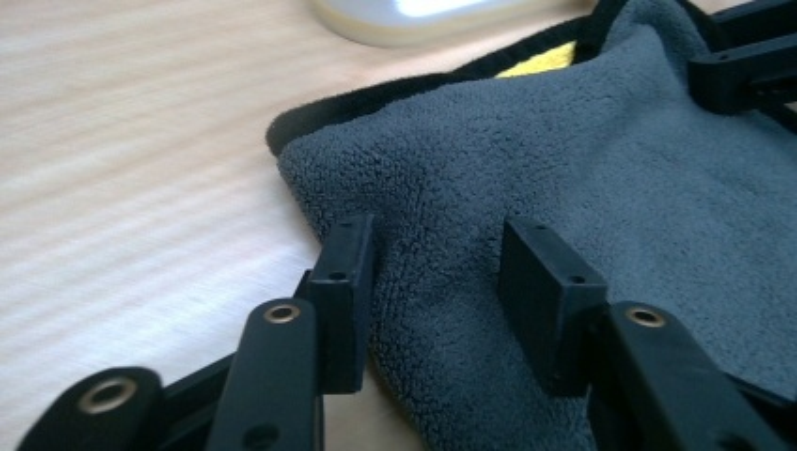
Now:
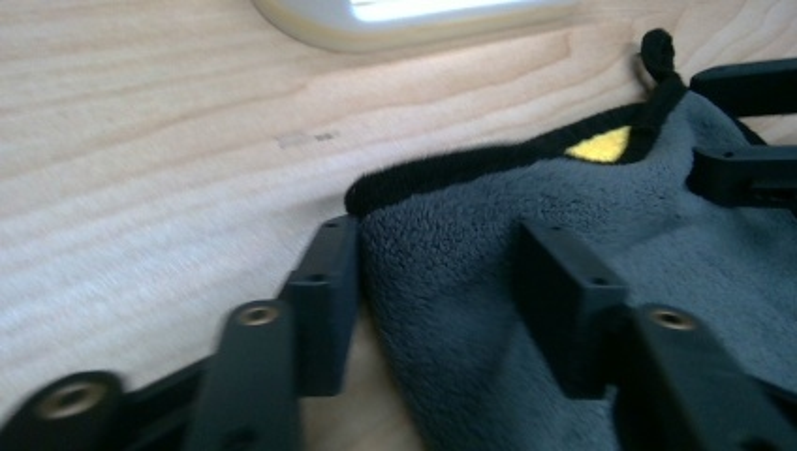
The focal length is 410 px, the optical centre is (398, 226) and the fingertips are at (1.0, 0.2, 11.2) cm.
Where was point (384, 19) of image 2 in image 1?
[429, 13]
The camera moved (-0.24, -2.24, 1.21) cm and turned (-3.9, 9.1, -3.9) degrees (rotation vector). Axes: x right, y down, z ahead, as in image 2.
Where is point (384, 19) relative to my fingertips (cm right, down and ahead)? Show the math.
Same point in image 1: (429, 13)
Lens distortion: small
Without the rotation = (429, 13) rotated by (3.9, -9.1, 3.9) degrees = (380, -23)
Disparity in y = -23 − 19 = -42 px
Pixels from centre = -23 − 226 = -249 px
Depth = (focal length × move down − pixels from centre × move ahead) / disparity = (410 × (-2.24) − (-249) × 1.21) / (-42) = (-918.4 − (-301.29)) / (-42) = -617.11 / (-42) = 14.7 cm
Right of the camera = (x − centre x) × depth / focal length = (384 − 398) × 14.7 / 410 = -0.5 cm
Down from the camera = (y − centre y) × depth / focal length = (19 − 226) × 14.7 / 410 = -7.4 cm
Offset = (right, down, depth) − fingertips = (-0.5, -7.4, 14.7) − (1.0, 0.2, 11.2) = (-1.5, -7.6, 3.5) cm
Between the fingers? no
